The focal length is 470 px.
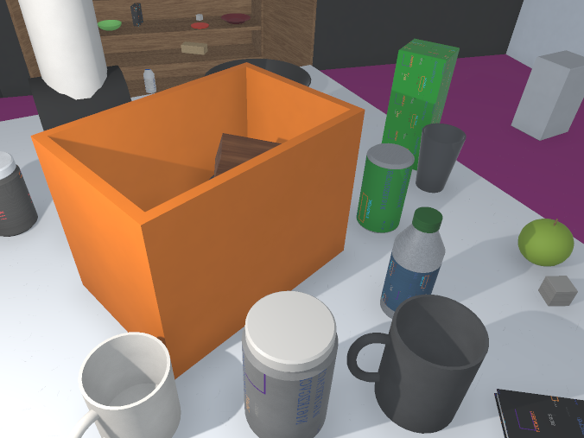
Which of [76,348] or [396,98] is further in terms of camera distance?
[396,98]

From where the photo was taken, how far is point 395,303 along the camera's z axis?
1.868 ft

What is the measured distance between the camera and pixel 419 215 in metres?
0.511

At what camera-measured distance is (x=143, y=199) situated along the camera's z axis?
0.604m

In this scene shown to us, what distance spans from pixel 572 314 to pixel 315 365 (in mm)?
405

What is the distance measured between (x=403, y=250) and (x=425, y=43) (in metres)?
0.427

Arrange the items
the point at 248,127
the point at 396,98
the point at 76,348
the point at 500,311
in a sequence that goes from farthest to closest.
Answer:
the point at 396,98, the point at 248,127, the point at 500,311, the point at 76,348

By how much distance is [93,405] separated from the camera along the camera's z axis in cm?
38.7

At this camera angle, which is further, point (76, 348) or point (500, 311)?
point (500, 311)

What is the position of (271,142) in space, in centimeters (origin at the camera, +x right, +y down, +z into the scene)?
(-2.5, -9.1, 56.2)

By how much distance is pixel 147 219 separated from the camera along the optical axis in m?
0.374

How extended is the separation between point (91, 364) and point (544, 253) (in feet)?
1.879

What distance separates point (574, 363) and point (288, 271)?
346 millimetres

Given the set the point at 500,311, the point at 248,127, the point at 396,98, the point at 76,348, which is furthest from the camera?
the point at 396,98

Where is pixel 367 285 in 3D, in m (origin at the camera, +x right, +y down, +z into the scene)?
(0.101, 0.089, 0.630)

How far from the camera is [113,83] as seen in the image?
56.6cm

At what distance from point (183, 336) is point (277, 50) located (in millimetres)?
2070

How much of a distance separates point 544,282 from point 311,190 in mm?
338

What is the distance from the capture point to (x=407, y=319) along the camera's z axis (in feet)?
1.589

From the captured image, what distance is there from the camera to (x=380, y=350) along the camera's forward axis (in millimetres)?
549

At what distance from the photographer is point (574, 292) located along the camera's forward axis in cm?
60.0

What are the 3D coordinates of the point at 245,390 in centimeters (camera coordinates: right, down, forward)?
(-4.3, 15.9, 43.2)
